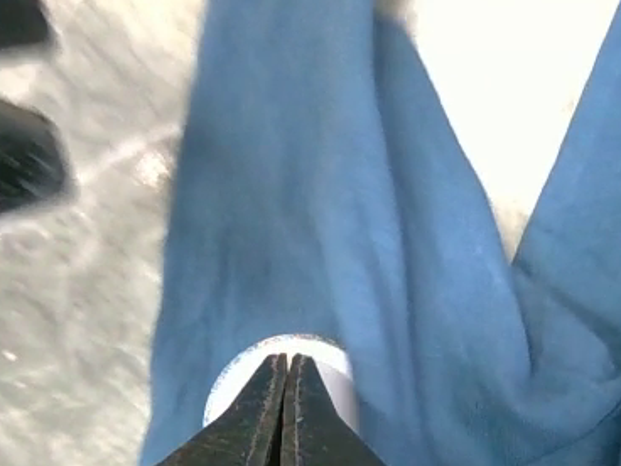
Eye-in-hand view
### How far into the scene is pixel (27,406), counting from the camera?
[a] 57.1 centimeters [b] 36.5 centimeters [c] 14.9 centimeters [d] 23.3 centimeters
d

### Find the depth of pixel (372,281).
[a] 9.0 centimeters [b] 16.6 centimeters
b

### Where along the depth axis is pixel (323,26), counting from the camera?
[a] 36.6 centimeters [b] 13.0 centimeters [c] 18.3 centimeters [d] 25.9 centimeters
c

